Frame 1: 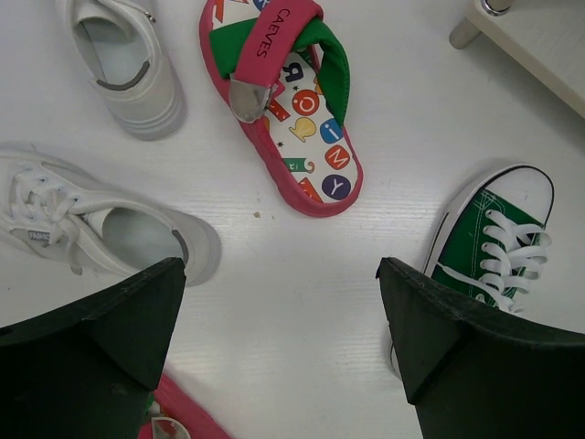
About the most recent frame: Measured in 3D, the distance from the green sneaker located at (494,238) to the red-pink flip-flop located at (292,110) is 22.4 cm.
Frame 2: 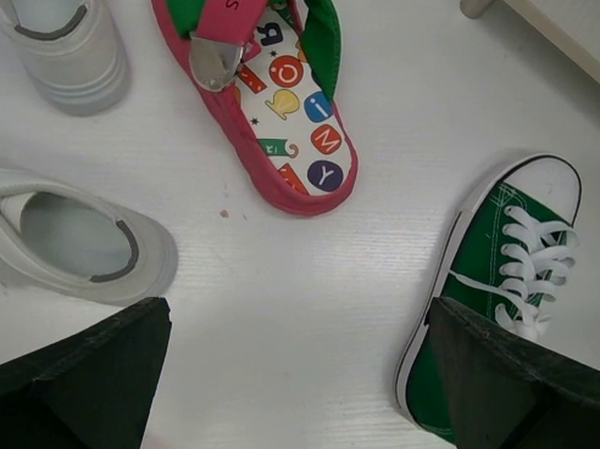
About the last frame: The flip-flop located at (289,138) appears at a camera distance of 36.4 cm.
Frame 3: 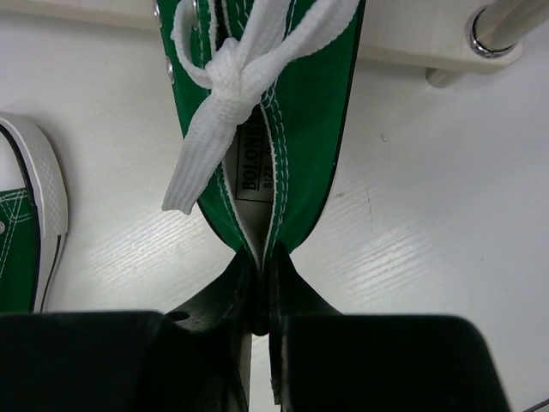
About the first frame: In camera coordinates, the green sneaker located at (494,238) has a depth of 33.3 cm.
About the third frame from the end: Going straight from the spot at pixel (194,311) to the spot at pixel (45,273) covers 14.7 cm.
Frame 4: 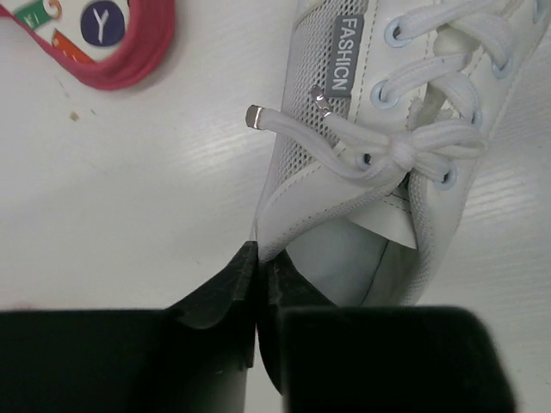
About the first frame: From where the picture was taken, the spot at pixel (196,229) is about 31.8 cm away.
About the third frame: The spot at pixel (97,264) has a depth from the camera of 26.7 cm.
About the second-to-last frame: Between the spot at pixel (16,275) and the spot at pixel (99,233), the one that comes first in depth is the spot at pixel (16,275).
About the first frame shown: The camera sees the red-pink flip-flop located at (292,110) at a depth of 33.9 cm.
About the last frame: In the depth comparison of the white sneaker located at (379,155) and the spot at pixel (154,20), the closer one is the white sneaker located at (379,155).
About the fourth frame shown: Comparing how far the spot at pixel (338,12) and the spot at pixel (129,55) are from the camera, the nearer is the spot at pixel (338,12).
